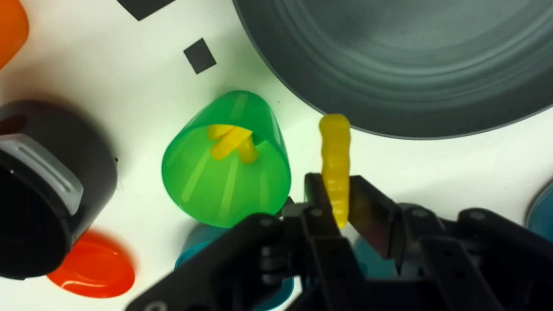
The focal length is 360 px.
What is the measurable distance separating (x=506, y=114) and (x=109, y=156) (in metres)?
0.29

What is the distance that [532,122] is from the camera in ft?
0.90

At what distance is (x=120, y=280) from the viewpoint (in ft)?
1.26

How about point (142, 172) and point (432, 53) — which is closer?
point (432, 53)

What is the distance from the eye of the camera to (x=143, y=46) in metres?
0.25

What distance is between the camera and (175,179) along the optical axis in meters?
0.23

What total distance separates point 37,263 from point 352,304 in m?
0.28

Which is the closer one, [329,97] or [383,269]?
[383,269]

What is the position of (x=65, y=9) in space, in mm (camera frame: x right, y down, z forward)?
(-145, -101, 241)

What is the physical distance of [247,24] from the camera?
8.81 inches

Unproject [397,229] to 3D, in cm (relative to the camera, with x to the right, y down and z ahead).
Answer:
(4.0, 2.5, 12.0)

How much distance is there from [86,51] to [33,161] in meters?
0.09

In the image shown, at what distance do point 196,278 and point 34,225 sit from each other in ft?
0.89

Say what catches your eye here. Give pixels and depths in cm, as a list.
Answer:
- yellow stick [335,144]: 15.9 cm
- green cup [214,188]: 25.3 cm

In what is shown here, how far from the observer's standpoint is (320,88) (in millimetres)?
249

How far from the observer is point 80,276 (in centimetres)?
38.3

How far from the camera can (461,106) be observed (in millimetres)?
246

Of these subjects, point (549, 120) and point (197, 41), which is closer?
point (197, 41)
